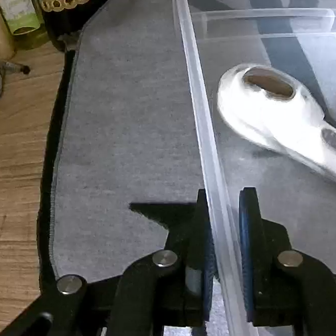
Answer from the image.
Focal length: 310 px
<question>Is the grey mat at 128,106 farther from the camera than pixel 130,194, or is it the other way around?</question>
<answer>the grey mat at 128,106</answer>
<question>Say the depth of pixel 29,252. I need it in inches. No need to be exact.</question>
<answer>approx. 7 in</answer>
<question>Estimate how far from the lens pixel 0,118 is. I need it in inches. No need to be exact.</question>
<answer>approx. 10 in</answer>
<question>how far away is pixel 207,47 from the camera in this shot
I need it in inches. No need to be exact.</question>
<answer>approx. 9 in</answer>
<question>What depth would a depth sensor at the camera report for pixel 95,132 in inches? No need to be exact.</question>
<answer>approx. 8 in</answer>
